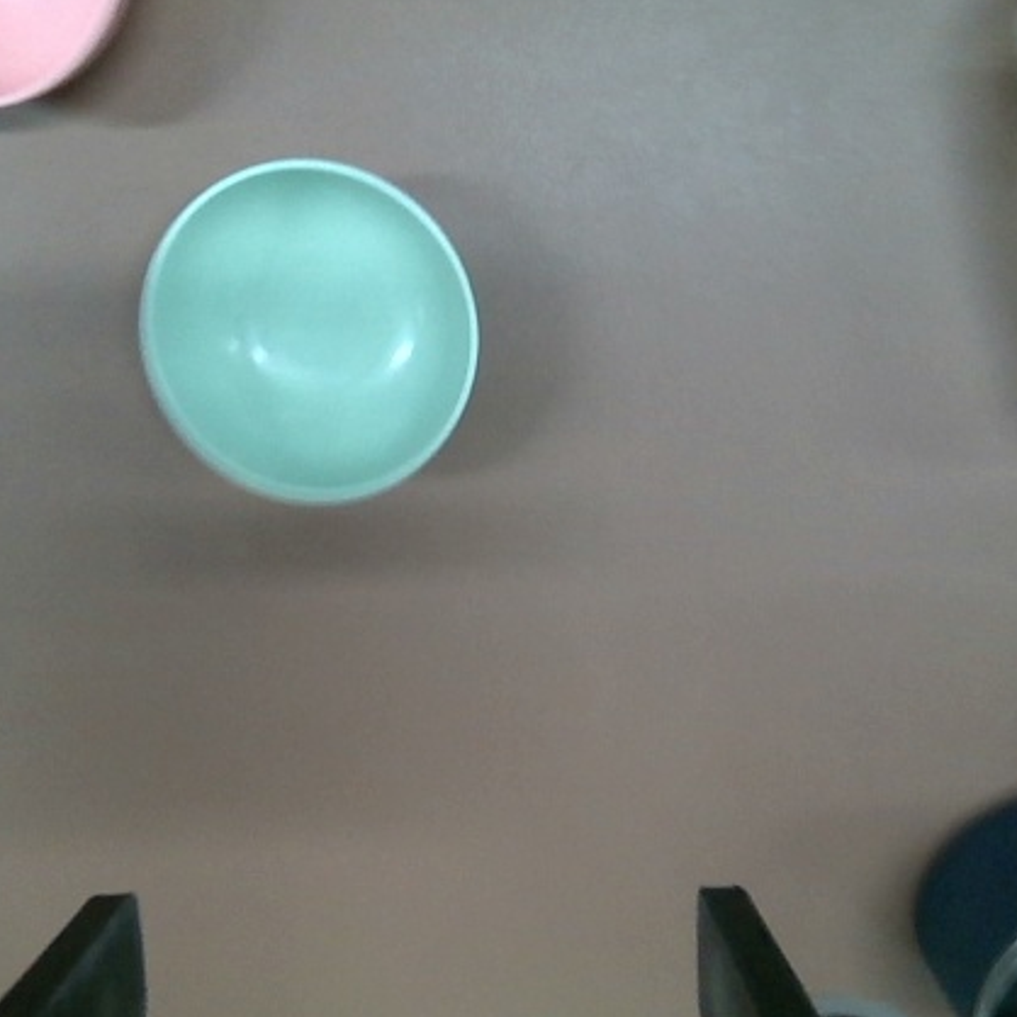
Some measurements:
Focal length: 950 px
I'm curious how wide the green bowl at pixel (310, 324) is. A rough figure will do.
roughly 14 centimetres
